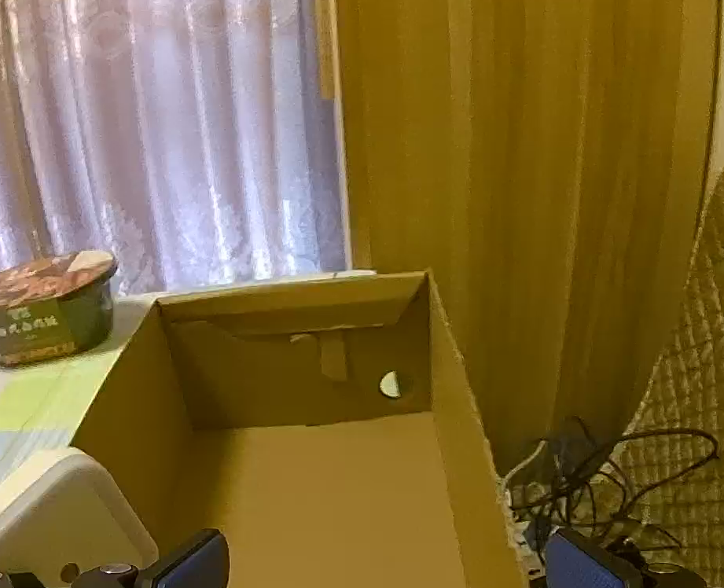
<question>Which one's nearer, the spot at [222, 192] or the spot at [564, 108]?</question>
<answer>spot at [564, 108]</answer>
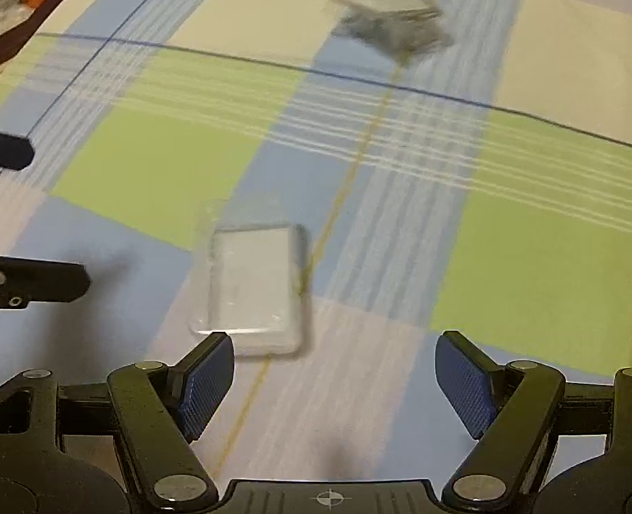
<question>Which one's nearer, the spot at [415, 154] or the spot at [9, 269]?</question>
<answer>spot at [9, 269]</answer>
